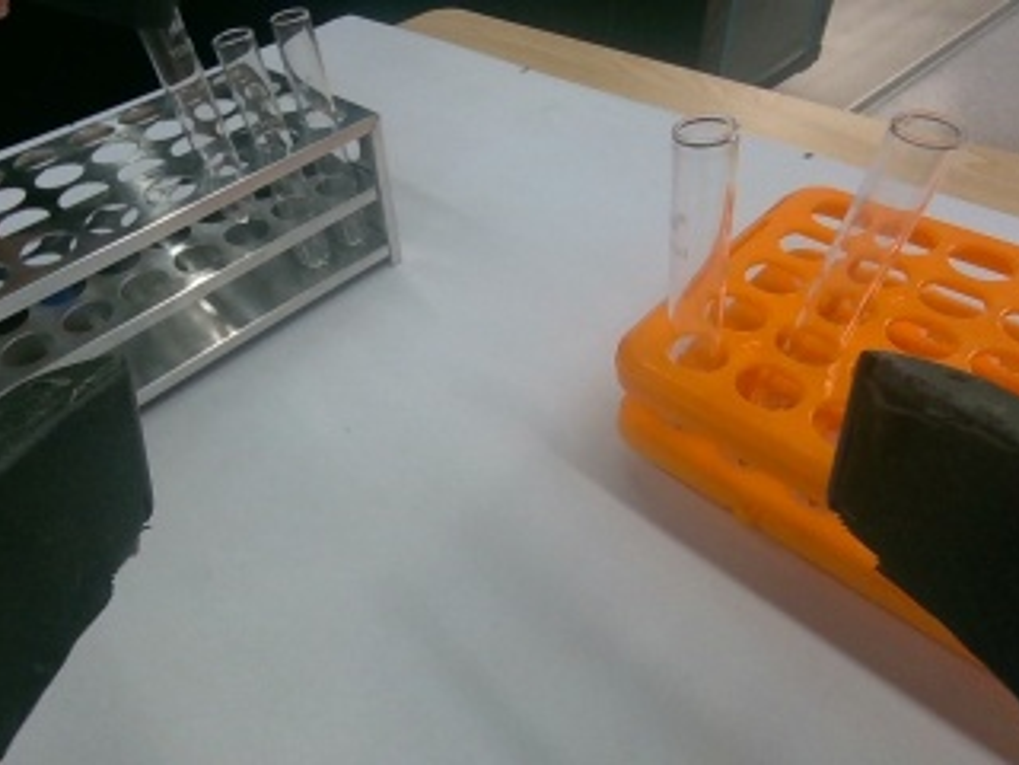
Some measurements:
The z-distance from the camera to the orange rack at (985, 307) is 8.1 inches.
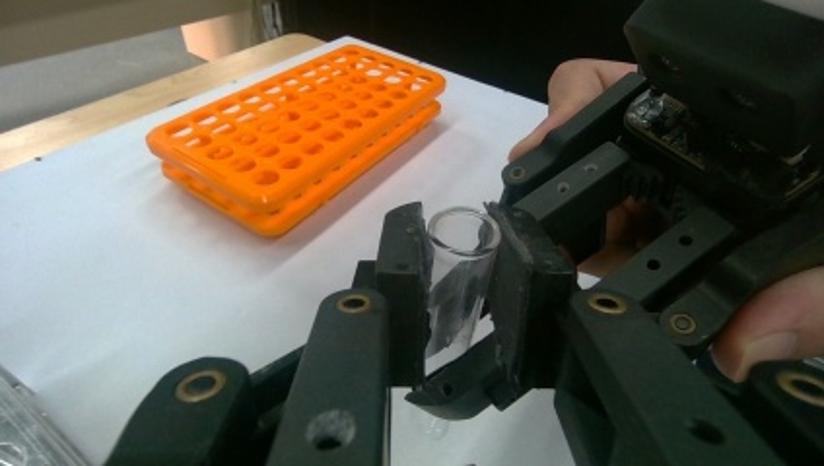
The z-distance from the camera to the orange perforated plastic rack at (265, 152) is 12.1 inches.
